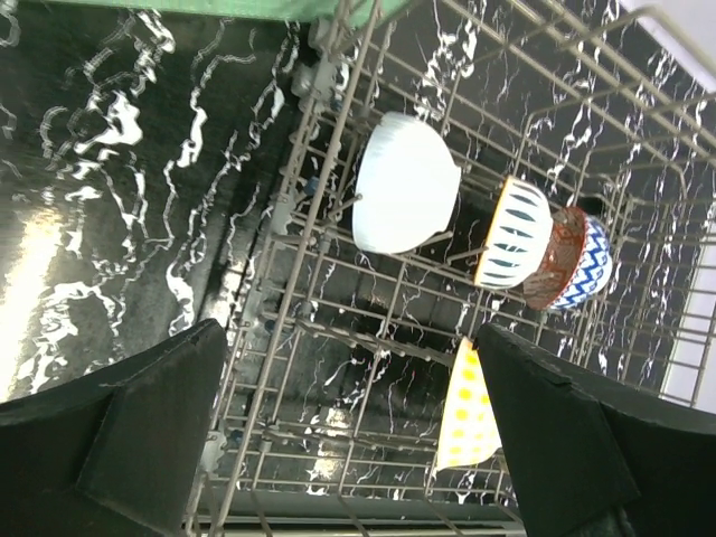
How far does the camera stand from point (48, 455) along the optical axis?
6.2cm

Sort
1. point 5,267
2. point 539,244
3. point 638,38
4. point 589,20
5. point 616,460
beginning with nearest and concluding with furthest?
point 616,460, point 5,267, point 539,244, point 589,20, point 638,38

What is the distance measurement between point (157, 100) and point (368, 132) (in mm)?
196

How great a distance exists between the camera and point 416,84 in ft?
1.51

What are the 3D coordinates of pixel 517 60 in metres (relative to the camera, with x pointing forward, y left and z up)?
(0.519, -0.189, 0.254)

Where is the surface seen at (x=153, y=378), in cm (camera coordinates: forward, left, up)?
(9.4, 4.5, -2.3)

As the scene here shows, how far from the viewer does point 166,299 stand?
0.38m

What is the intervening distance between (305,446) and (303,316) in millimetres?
139

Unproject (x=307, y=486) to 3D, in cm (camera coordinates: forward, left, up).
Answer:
(45.7, 5.5, -22.5)

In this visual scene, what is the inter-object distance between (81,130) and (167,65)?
8.6cm

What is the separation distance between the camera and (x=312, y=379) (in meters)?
0.45

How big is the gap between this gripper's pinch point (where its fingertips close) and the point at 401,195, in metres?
0.20

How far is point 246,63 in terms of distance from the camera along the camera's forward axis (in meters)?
0.38

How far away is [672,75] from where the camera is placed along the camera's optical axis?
65.6 cm

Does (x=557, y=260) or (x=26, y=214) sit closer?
(x=26, y=214)

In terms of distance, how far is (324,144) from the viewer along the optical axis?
42.4cm

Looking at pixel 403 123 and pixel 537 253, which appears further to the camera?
pixel 537 253

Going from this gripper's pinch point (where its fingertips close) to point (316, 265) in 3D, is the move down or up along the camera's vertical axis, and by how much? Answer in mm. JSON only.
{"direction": "up", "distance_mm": 26}

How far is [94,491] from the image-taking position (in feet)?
0.24

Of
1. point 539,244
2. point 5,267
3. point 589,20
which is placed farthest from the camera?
point 589,20

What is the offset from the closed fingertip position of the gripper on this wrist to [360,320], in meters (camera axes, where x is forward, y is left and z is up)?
(0.313, -0.003, -0.031)

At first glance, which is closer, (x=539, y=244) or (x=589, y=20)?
(x=539, y=244)

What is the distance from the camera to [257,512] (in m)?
0.44

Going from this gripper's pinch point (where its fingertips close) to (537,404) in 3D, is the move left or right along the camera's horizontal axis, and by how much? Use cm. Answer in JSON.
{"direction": "right", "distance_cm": 4.4}

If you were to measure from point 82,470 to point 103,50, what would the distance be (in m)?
0.37

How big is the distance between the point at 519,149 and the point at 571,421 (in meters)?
0.50

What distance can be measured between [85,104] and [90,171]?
0.05m
